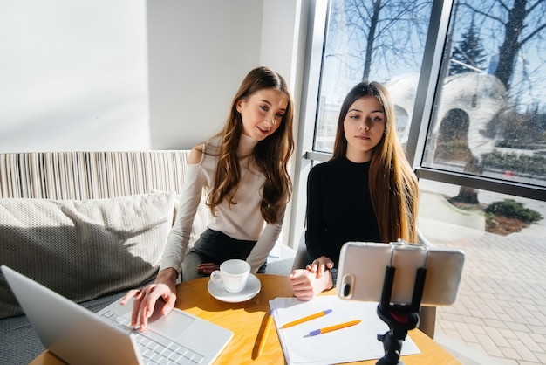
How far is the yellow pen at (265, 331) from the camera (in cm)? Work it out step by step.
Opposite edges: (270, 311), (256, 357)
True size across the line of sight ≈ 11.2 cm
Size in pixels = √((270 - 256)² + (357 - 311)²) = 48 px
Focal length ≈ 260 px
Distance = focal length · true size / size in pixels = 260 · 11.2 / 48 = 60.7 cm
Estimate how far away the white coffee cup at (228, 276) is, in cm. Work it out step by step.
Opposite edges: (210, 275), (249, 275)
True size across the line of sight ≈ 10.8 cm
Size in pixels = 249 - 210 = 39 px
Distance = focal length · true size / size in pixels = 260 · 10.8 / 39 = 72.0 cm
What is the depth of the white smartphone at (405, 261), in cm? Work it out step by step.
Opposite edges: (338, 268), (461, 278)
True size across the line of sight ≈ 19.6 cm
Size in pixels = √((461 - 338)² + (278 - 268)²) = 123 px
Distance = focal length · true size / size in pixels = 260 · 19.6 / 123 = 41.4 cm
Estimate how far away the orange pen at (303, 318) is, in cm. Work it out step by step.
Opposite edges: (281, 327), (332, 310)
True size across the line of sight ≈ 13.6 cm
Size in pixels = √((332 - 281)² + (327 - 310)²) = 54 px
Distance = focal length · true size / size in pixels = 260 · 13.6 / 54 = 65.5 cm
